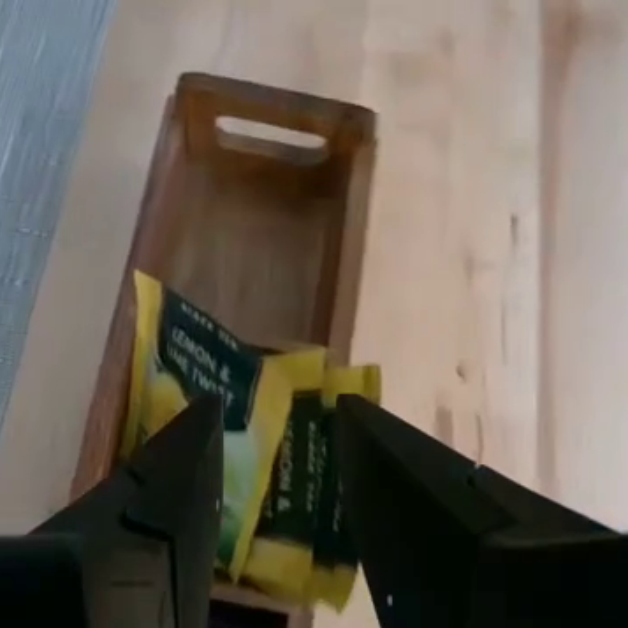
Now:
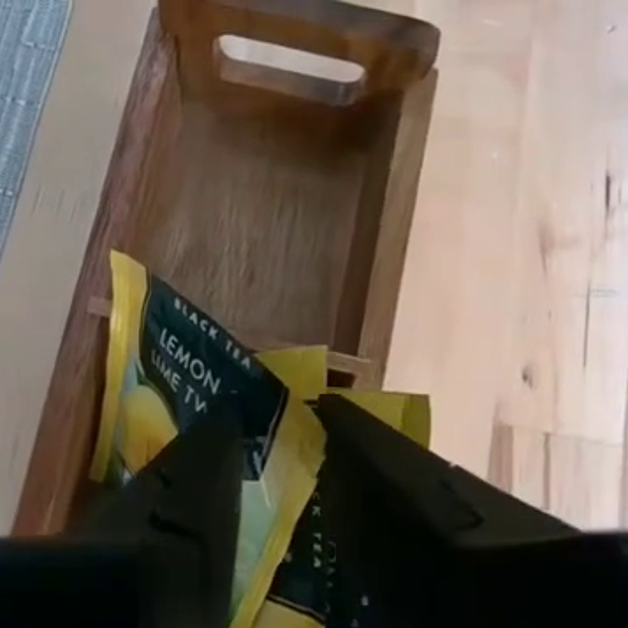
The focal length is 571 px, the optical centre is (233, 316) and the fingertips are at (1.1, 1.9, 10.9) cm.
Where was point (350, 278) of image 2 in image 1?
[321, 293]
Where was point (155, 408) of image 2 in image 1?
[172, 389]
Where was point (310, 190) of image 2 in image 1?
[286, 227]
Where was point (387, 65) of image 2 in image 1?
[341, 137]
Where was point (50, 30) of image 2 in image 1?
[75, 104]
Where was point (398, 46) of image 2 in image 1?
[347, 123]
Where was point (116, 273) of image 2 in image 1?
[139, 288]
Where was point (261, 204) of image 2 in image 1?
[249, 237]
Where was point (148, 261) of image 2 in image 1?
[164, 278]
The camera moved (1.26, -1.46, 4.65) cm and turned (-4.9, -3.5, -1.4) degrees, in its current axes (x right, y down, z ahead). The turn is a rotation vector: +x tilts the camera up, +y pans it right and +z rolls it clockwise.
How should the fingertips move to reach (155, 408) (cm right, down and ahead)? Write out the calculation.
Match in image 1: (172, 389)
Lens distortion: small
Corrected for the turn = (172, 389) rotated by (4.9, 3.5, 1.4) degrees = (206, 338)
Disparity in y = 338 - 408 = -70 px
Pixels from centre = 338 - 316 = 22 px
Depth = (focal length * move down - pixels from centre * move ahead) / disparity = (571 * (-1.46) - 22 * 4.65) / (-70) = (-833.66 - 102.3) / (-70) = -935.96 / (-70) = 13.4 cm
Right of the camera = (x - centre x) * depth / focal length = (155 - 233) * 13.4 / 571 = -1.8 cm
Down from the camera = (y - centre y) * depth / focal length = (408 - 316) * 13.4 / 571 = 2.2 cm
From the fingertips = (right, down, depth) - fingertips = (-1.8, 2.2, 13.4) - (1.1, 1.9, 10.9) = (-2.9, 0.3, 2.5) cm
Is that point where the fingertips would close? no
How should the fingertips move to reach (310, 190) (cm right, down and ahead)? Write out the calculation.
Match in image 1: (286, 227)
Lens distortion: small
Corrected for the turn = (286, 227) rotated by (4.9, 3.5, 1.4) degrees = (325, 177)
Disparity in x = 325 - 310 = 15 px
Pixels from centre = 325 - 233 = 92 px
Depth = (focal length * move right - pixels from centre * move ahead) / disparity = (571 * 1.26 - 92 * 4.65) / 15 = (719.46 - 427.8) / 15 = 291.66 / 15 = 19.4 cm
Right of the camera = (x - centre x) * depth / focal length = (310 - 233) * 19.4 / 571 = 2.6 cm
Down from the camera = (y - centre y) * depth / focal length = (190 - 316) * 19.4 / 571 = -4.3 cm
From the fingertips = (right, down, depth) - fingertips = (2.6, -4.3, 19.4) - (1.1, 1.9, 10.9) = (1.5, -6.2, 8.5) cm
Is that point where the fingertips would close? no
